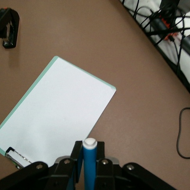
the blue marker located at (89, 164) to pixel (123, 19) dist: 50.4 centimeters
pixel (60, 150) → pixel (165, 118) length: 28.6 centimeters
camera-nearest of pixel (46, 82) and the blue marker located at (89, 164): the blue marker located at (89, 164)
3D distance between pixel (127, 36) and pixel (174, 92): 22.8 centimeters
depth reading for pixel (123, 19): 51.8 centimeters
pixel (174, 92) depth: 42.3 centimeters
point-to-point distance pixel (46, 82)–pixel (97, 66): 15.7 centimeters
